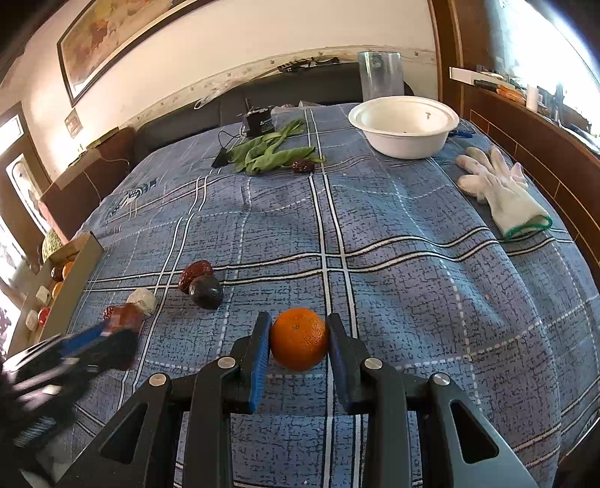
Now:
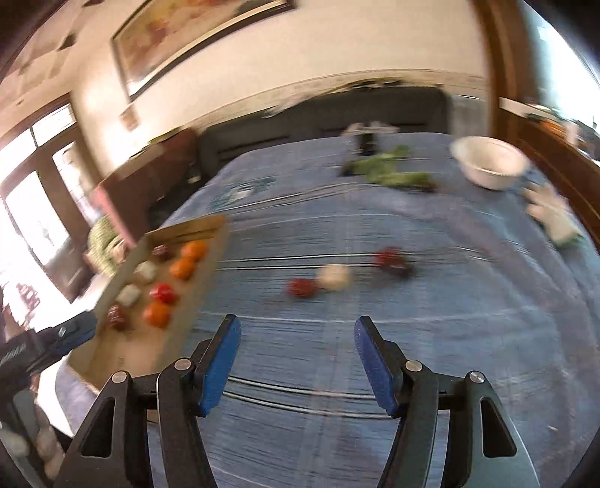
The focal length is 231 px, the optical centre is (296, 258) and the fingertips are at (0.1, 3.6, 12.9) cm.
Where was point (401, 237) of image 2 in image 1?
[229, 243]
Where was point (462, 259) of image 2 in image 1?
[303, 272]
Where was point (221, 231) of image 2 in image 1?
[82, 253]
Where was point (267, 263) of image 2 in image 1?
[109, 284]
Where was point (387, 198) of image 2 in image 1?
[237, 189]
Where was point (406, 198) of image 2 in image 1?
[260, 185]
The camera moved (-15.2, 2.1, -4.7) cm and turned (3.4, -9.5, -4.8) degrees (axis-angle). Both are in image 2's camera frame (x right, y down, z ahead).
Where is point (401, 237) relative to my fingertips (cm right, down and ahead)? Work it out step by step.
Match in image 1: (229, 243)
Lens distortion: too large to triangulate
Estimated depth ≈ 25.8 cm
Right of the camera ≈ 12.7 cm
Down from the camera ≈ -2.6 cm
Offset = (right, down, depth) − fingertips = (12.7, -2.6, 25.8) − (0.1, 3.6, 12.9) = (12.6, -6.2, 12.9) cm
Between the fingers? no
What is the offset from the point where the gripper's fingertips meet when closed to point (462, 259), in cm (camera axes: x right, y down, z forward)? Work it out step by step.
Match in image 1: (303, 272)
Lens distortion: too large to triangulate
Estimated depth ≈ 20.7 cm
Right of the camera ≈ 18.3 cm
Down from the camera ≈ 0.0 cm
Offset = (right, down, depth) − fingertips = (18.3, 0.0, 20.7) − (0.1, 3.6, 12.9) = (18.2, -3.6, 7.8) cm
Between the fingers? no
